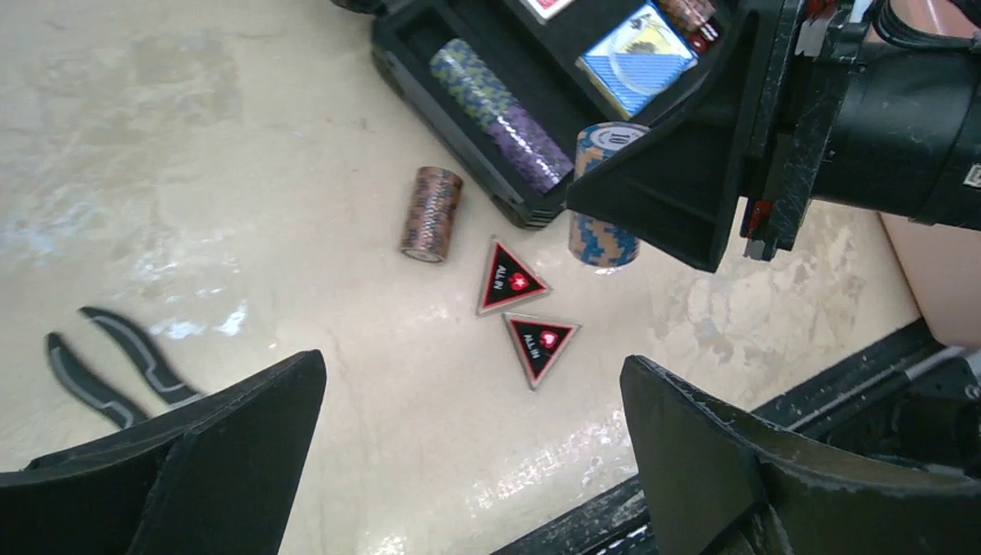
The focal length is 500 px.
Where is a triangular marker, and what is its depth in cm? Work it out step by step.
Position in the image: (539, 335)
Endpoints: (504, 319), (557, 357)
Apparent size = sqrt((557 - 504)**2 + (357 - 319)**2) = 65 px
True size ~ 5.6 cm
Depth = focal length * true size / apparent size = 500 * 5.6 / 65 = 43.1 cm
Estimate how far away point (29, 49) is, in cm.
37.7
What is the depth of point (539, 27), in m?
0.41
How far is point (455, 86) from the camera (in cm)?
38.4
